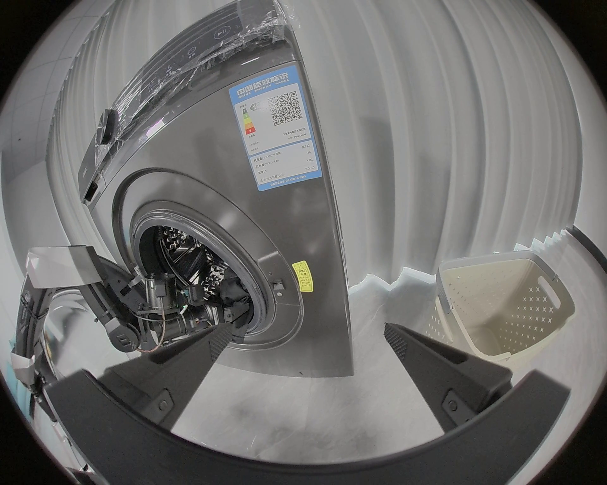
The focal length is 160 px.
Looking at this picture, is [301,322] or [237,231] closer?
[237,231]

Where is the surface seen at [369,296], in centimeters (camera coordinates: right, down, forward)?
(30.5, 25.4, 71.7)

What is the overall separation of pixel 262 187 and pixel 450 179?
26.22 inches

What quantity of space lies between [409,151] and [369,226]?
326mm

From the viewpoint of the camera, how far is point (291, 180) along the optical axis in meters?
0.16

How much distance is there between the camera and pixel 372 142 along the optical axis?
0.47m

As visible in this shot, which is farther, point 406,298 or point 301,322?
point 406,298

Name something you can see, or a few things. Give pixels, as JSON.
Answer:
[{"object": "basket", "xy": [493, 258]}]

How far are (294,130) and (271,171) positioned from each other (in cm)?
4.5

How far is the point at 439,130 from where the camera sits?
391 millimetres

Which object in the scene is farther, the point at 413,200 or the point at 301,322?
the point at 413,200

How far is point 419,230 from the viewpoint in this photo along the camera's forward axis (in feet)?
2.00

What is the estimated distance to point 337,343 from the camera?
0.30 meters

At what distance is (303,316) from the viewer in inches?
10.44

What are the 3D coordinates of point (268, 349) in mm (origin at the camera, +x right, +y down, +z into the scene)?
(-88, 269, 362)

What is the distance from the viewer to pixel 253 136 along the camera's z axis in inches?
5.37

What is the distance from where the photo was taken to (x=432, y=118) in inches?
14.98

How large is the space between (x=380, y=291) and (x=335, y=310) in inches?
22.90
